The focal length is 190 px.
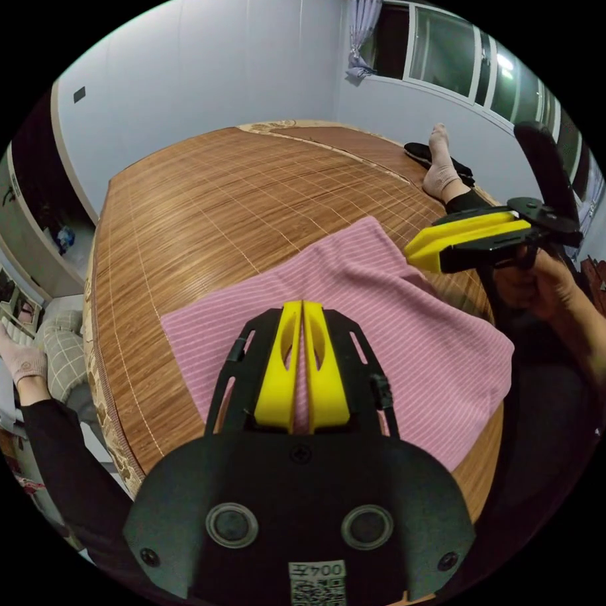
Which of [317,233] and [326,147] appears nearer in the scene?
[317,233]

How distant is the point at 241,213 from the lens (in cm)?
32.5

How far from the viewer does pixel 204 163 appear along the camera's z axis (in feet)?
1.635

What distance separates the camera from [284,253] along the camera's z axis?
0.275m

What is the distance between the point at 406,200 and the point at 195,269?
20.13 inches

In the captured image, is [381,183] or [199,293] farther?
[381,183]

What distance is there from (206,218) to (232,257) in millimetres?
136

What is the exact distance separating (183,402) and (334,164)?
67.3 centimetres

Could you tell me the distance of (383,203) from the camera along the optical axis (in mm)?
384

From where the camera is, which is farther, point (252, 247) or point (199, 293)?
point (252, 247)

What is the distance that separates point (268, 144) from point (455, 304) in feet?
2.808

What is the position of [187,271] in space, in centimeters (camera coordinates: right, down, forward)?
(-17.2, -4.8, 24.6)

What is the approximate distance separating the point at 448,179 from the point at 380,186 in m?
0.254

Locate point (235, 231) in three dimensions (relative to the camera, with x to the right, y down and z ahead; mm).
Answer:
(-115, -123, 296)

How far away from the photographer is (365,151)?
63.1cm

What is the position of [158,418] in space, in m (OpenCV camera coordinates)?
(-0.155, 0.123, 0.140)

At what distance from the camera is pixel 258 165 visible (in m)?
0.465

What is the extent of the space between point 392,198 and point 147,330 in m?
0.567

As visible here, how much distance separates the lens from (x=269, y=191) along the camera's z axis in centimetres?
37.7

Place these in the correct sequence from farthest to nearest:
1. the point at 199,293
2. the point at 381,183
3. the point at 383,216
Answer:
the point at 381,183 → the point at 383,216 → the point at 199,293

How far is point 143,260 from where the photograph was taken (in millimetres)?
252

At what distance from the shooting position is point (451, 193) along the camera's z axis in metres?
0.398

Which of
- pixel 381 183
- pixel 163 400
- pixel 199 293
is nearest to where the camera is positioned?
pixel 163 400
